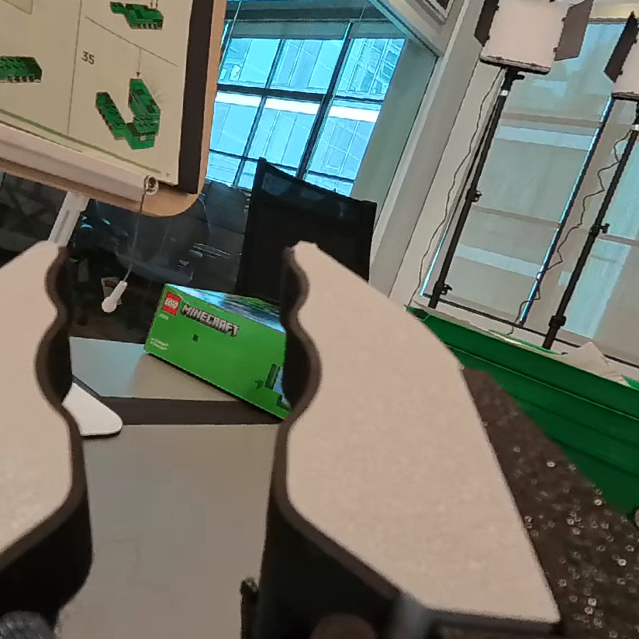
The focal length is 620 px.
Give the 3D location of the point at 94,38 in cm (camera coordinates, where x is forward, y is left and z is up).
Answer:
(37.3, 14.6, 18.1)

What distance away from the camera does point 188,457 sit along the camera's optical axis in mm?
421

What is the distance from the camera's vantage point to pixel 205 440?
18.29 inches

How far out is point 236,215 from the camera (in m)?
4.175

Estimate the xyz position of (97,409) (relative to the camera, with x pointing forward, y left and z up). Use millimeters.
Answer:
(420, 159, -64)

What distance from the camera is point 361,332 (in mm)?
104

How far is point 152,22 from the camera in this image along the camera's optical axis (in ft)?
1.366

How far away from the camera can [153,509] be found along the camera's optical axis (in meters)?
0.332

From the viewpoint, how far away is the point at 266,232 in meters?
1.536

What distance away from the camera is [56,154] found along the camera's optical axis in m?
0.344

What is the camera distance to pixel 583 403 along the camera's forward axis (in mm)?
701

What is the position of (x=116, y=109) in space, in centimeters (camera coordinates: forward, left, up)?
(39.1, 13.6, 14.0)
